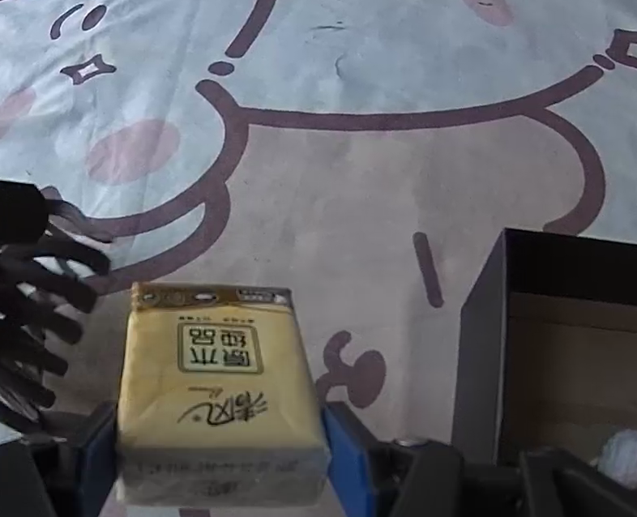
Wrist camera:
Operator: Guess how far the spot at (257, 464) is from the lens. Report lengths in inches. Digits only.
Robot: 5
Operator: Say the depth of the spot at (220, 318). Report lengths in inches. Digits only.
Robot: 6
Operator: Between the spot at (630, 61) and the spot at (223, 193), which is at greater depth?
Robot: spot at (630, 61)
Operator: Relative to the camera, is the spot at (441, 66) farther off than the spot at (256, 476)?
Robot: yes
